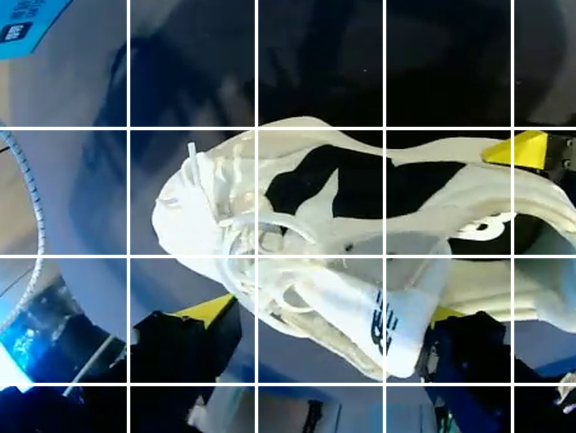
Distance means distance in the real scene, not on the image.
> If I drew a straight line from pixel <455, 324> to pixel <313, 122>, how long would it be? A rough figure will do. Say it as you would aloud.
Fourteen centimetres
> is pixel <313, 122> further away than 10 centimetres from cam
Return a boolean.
True
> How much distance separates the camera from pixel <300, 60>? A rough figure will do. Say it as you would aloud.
Fifteen centimetres
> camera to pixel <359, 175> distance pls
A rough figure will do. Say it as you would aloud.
Twelve centimetres
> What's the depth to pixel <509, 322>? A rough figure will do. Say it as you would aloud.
Twenty centimetres
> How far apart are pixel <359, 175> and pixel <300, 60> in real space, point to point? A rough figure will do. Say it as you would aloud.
Nine centimetres
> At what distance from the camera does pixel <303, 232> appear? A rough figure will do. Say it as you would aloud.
Eleven centimetres
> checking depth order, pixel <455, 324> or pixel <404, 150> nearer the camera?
Pixel <455, 324>
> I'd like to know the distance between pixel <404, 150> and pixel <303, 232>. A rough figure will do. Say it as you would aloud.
Nine centimetres
